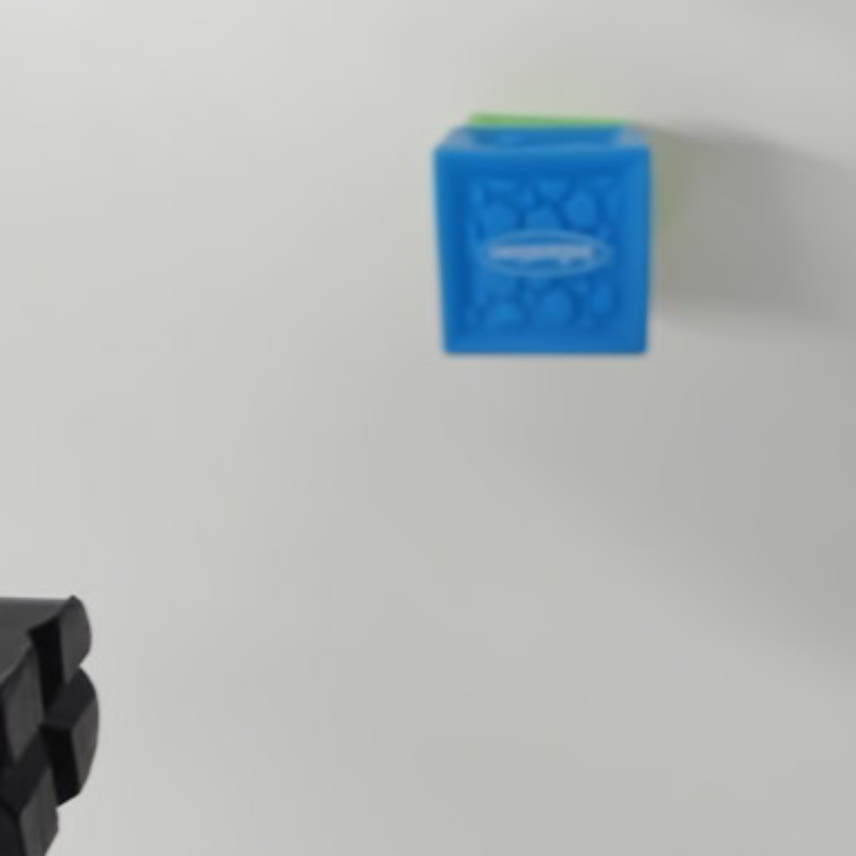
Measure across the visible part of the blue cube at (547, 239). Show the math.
Actual span ≈ 5.2 cm
Edges: (440, 239), (647, 239)
Apparent span = 647 - 440 = 207 px
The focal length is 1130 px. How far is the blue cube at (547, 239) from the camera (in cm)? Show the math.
Distance from the camera = focal length · actual span / apparent span = 1130 · 5.2 / 207 = 28.4 cm
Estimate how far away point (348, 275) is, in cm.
38.8
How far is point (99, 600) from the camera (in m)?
0.42
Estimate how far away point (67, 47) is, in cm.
36.7
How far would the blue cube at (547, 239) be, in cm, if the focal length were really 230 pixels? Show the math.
Distance from the camera = focal length · actual span / apparent span = 230 · 5.2 / 207 = 5.8 cm
